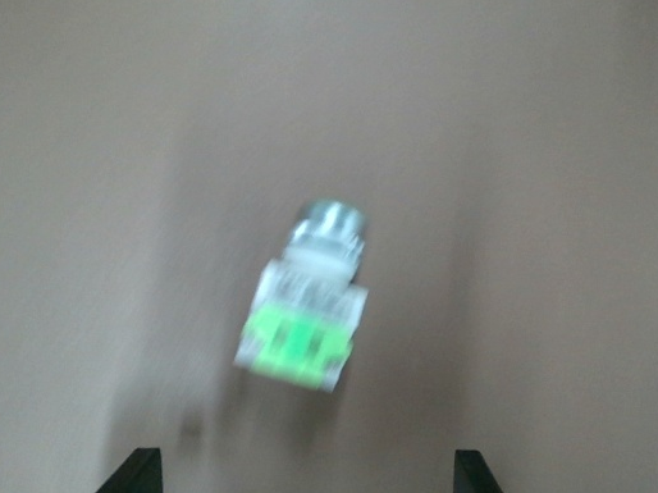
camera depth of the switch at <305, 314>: 7 in
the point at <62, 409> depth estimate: 7 in
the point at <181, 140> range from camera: 8 in
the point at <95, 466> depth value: 7 in
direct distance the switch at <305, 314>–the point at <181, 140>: 4 in
